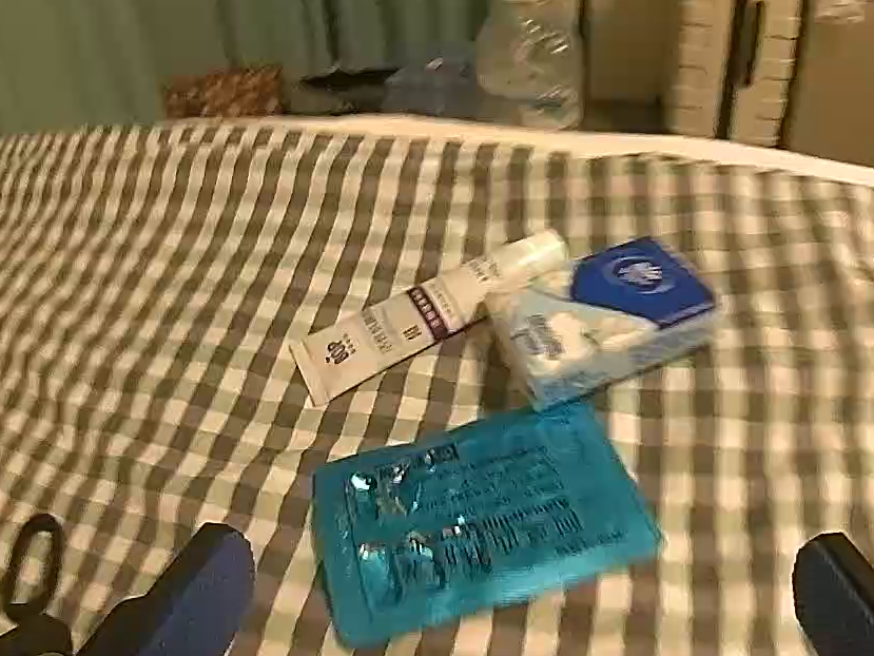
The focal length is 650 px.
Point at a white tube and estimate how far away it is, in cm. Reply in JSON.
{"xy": [421, 314], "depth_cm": 24.1}
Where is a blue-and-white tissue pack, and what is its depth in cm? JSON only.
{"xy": [601, 311], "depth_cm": 21.8}
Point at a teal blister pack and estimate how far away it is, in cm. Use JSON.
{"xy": [481, 525], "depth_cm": 18.2}
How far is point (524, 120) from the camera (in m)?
1.373
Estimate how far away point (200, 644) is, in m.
0.081
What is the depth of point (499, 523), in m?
0.182
